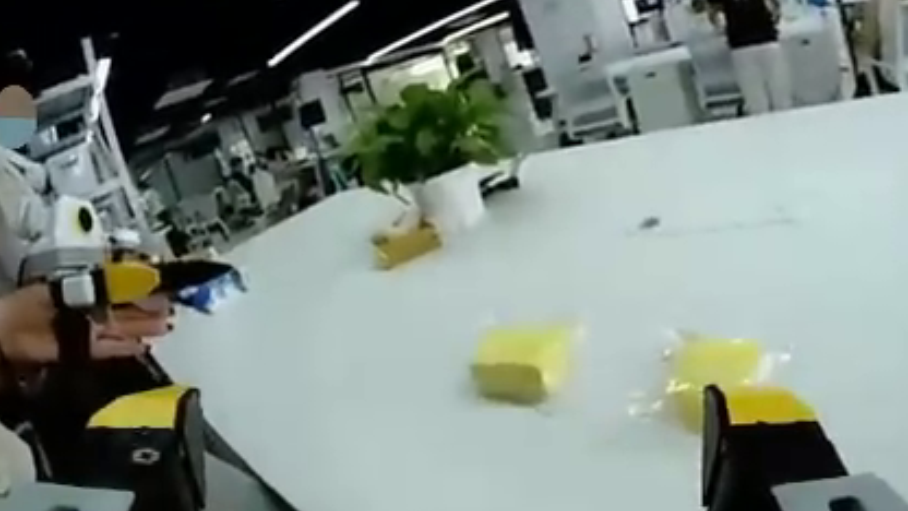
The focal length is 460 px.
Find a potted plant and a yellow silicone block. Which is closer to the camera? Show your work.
Potted plant: pixel (426, 143), depth ≈ 87.2 cm
Yellow silicone block: pixel (522, 361), depth ≈ 40.5 cm
Comparison: 40.5 < 87.2
Closer: yellow silicone block
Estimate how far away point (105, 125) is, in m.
1.834
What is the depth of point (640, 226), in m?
0.682
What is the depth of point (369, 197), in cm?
176.9
